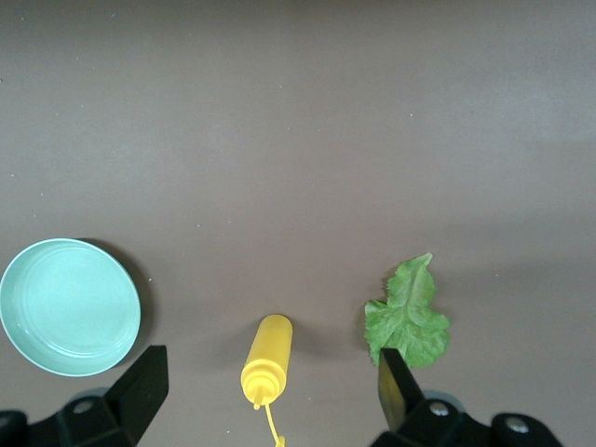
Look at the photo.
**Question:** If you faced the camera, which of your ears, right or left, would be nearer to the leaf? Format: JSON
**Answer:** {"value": "left"}

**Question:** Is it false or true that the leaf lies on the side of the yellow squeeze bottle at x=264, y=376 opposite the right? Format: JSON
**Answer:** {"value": "false"}

